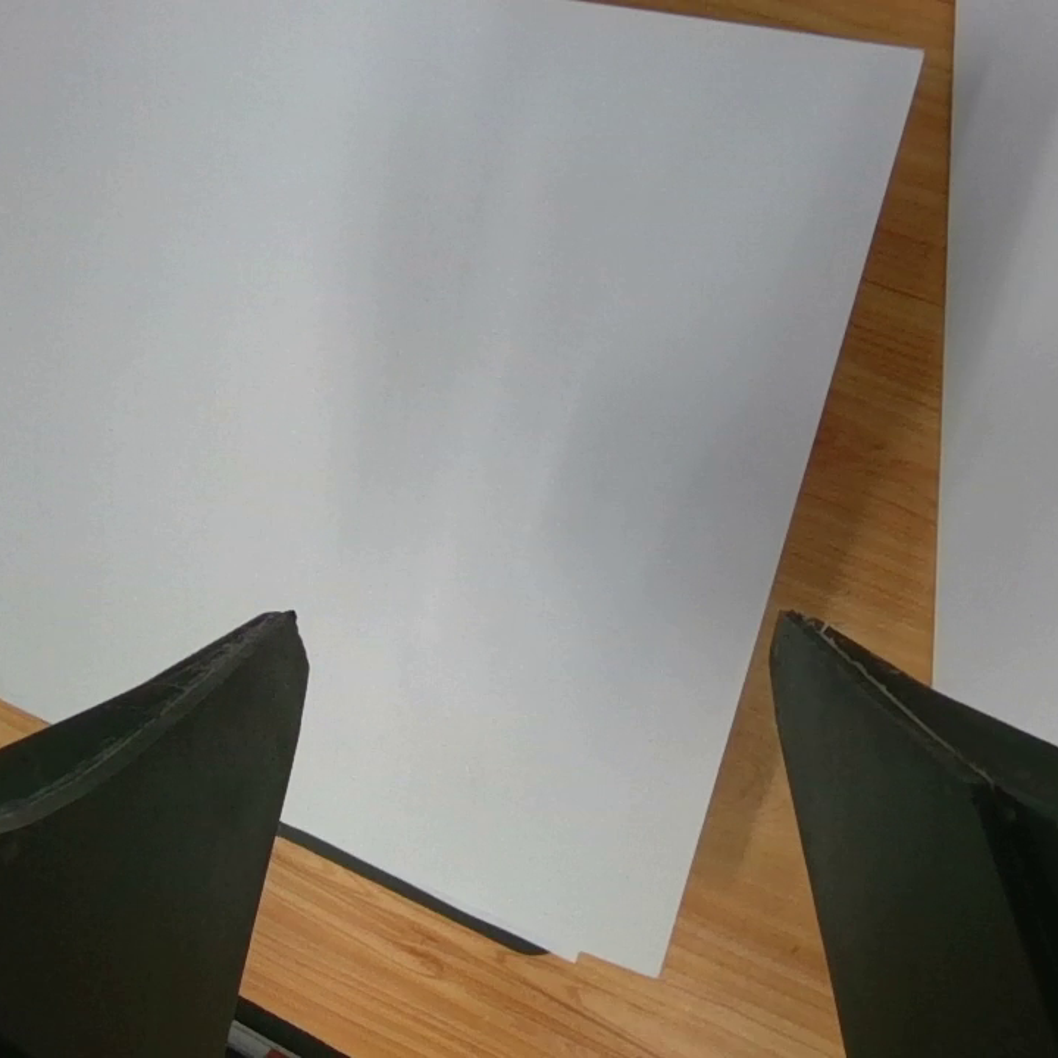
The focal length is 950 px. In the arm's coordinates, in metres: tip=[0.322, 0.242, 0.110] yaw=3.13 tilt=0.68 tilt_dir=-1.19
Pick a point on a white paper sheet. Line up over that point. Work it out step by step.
White paper sheet: pixel (322, 299)
Going straight down, the gripper lands at: (649, 498)
Error right in the picture ≈ -0.088 m
Error up in the picture ≈ 0.049 m
Picture right, in the arm's axes = (cos(yaw), sin(yaw)) = (cos(3.13), sin(3.13)) = (-1.000, 0.012)
Picture up, in the arm's axes = (-sin(yaw), cos(yaw)) = (-0.012, -1.000)
Move = error right × picture right + error up × picture up = -0.088 × (-1.000, 0.012) + 0.049 × (-0.012, -1.000) = (0.087, -0.050) m
Goal = tip + move = (0.322, 0.242) + (0.087, -0.050) = (0.409, 0.192) m
Distance to move = √(0.087² + (-0.050)²) = 0.100 m
Lined up to begin with (within 0.02 m)? 0.100 ≥ 0.02, so no
